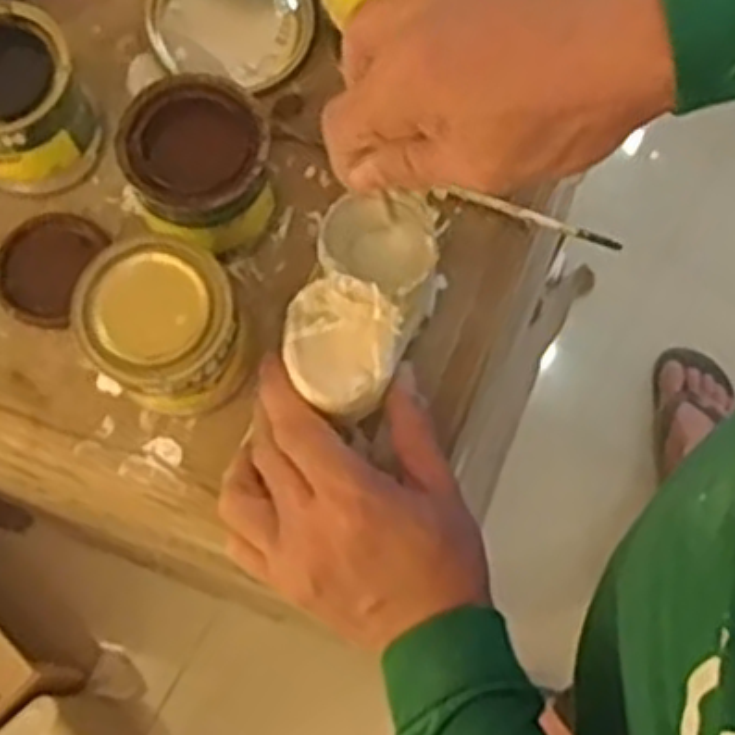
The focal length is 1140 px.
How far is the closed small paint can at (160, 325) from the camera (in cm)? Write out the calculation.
Opposite edges: (162, 236), (162, 413)
Actual size ≈ 8.6 cm
Size in pixels = 413 − 236 = 177 px
Distance from the camera = focal length × actual size ÷ size in pixels = 1140 × 8.6 ÷ 177 = 55.4 cm
